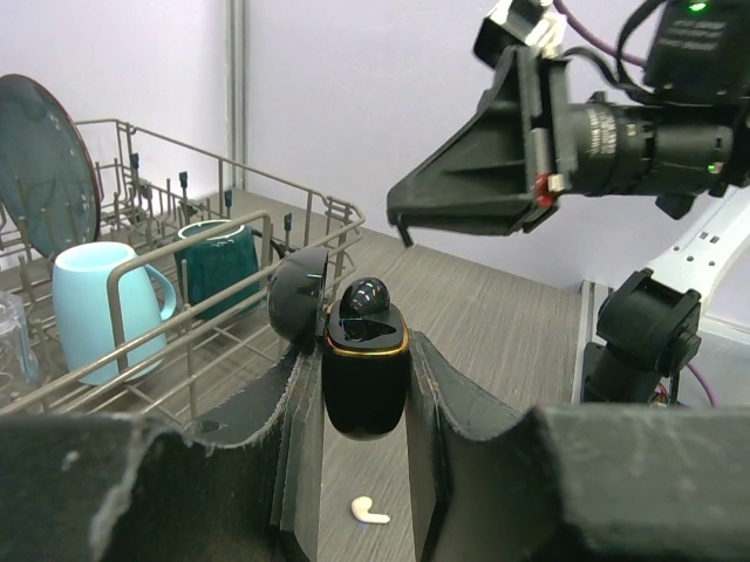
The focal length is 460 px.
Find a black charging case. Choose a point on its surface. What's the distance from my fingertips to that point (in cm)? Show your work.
Where the fingertips would meet: pixel (365, 339), depth ≈ 14.9 cm
Black charging case: pixel (365, 356), depth ≈ 11.8 cm
Ahead = object depth − fingertip depth = 11.8 − 14.9 = -3.1 cm
Right of the fingertips ≈ 0.1 cm
Down from the fingertips ≈ 0.0 cm
Distance = √(ahead² + right² + down²) = √((-3.1)² + 0.1² + 0.0²) = 3.1 cm
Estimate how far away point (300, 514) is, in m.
0.09
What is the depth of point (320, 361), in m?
0.12
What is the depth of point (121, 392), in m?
0.40
